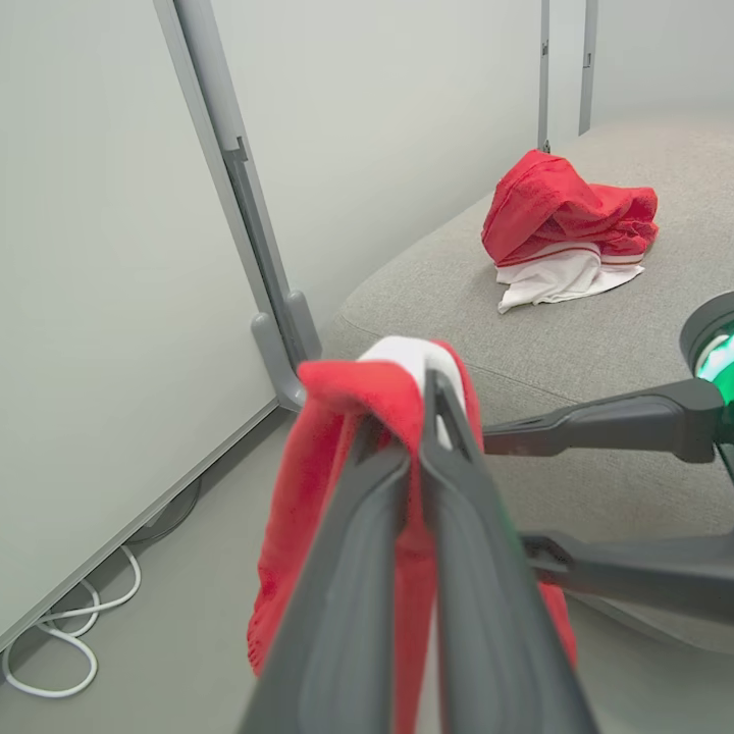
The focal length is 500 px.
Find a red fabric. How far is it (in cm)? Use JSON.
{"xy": [552, 207], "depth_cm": 43.8}
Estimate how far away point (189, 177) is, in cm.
64.8
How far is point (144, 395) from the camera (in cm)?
66.9
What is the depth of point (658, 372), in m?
0.415
